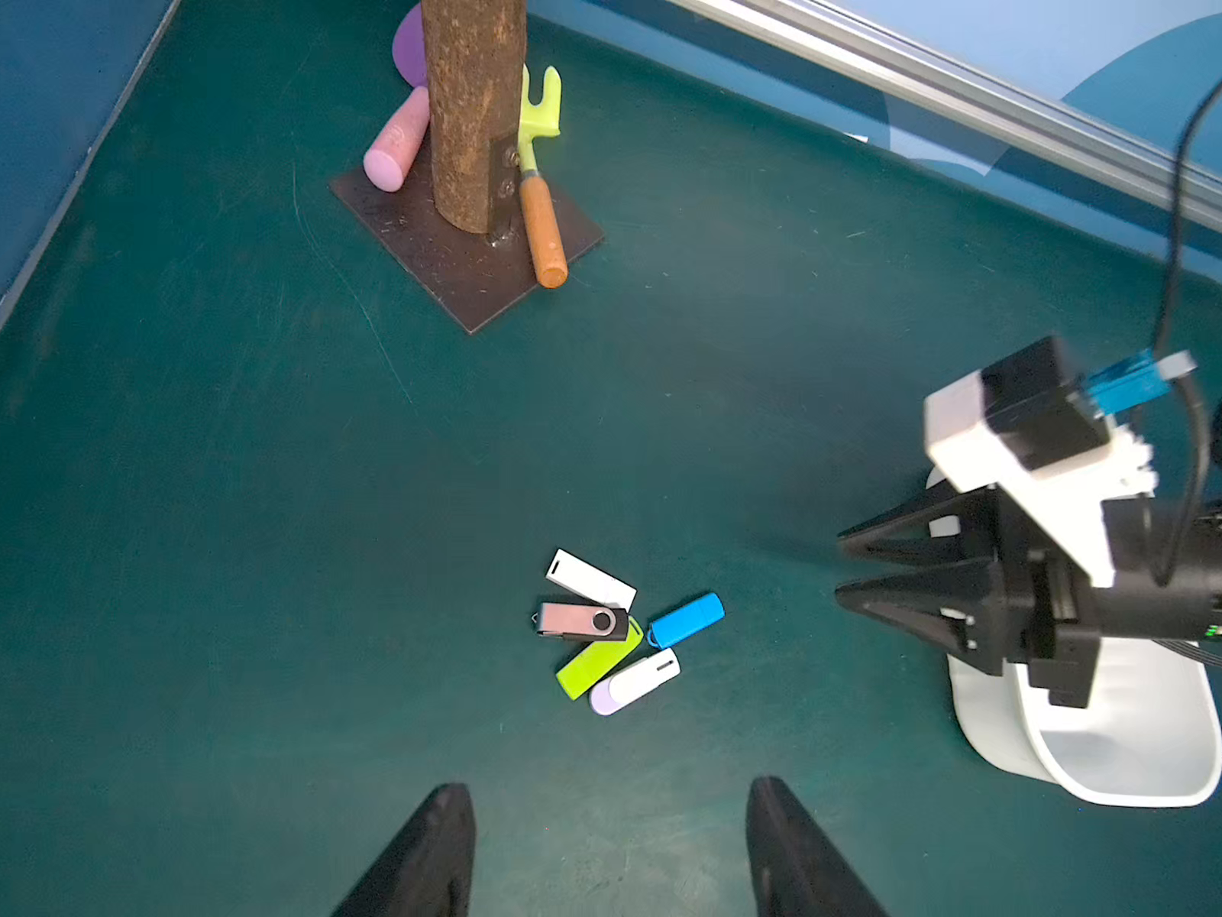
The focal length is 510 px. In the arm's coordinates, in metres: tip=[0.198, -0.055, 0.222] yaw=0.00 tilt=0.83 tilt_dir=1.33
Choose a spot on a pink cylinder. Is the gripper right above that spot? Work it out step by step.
Pink cylinder: at (390, 154)
Spot straight below the gripper: (519, 697)
Error right in the image ~ -0.104 m
Error up in the image ~ 0.311 m
Image right, in the arm's axes = (cos(yaw), sin(yaw)) = (cos(0.00), sin(0.00)) = (1.000, 0.000)
Image up, in the arm's axes = (-sin(yaw), cos(yaw)) = (0.000, 1.000)
Move = error right * image right + error up * image up = -0.104 * (1.000, 0.000) + 0.311 * (0.000, 1.000) = (-0.104, 0.311) m
Goal = tip + move = (0.198, -0.055) + (-0.104, 0.311) = (0.094, 0.256) m
Length of the move = sqrt((-0.104)**2 + 0.311**2) = 0.328 m
Lined up (within 0.02 m)? 0.328 >= 0.02, so no
